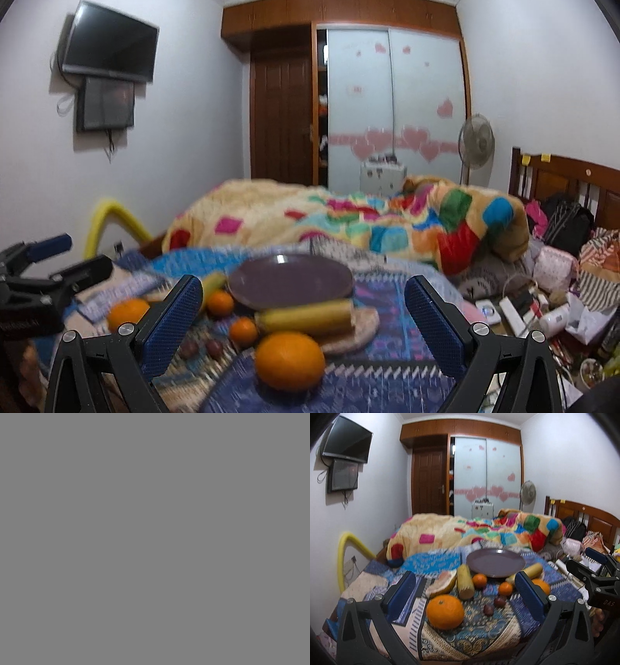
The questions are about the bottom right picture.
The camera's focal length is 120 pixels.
(1) what is distance of the corn cob at column 464, row 583 to the camera
Solution: It's about 24.6 centimetres away.
(2) In terms of distance from the camera, by what margin does the spot at column 392, row 465 exceed the pomelo wedge at column 441, row 585?
Solution: That's about 129.4 centimetres.
(3) Distance of the purple plate at column 496, row 563 from the lens?
Solution: I'd estimate 37.9 centimetres.
(4) Say which is more distant from the camera: the spot at column 371, row 523 or the spot at column 434, row 507.
Solution: The spot at column 434, row 507 sits farther back.
(5) Could you work out the distance between the spot at column 409, row 466 and the purple plate at column 496, row 563?
Solution: Approximately 299.1 centimetres.
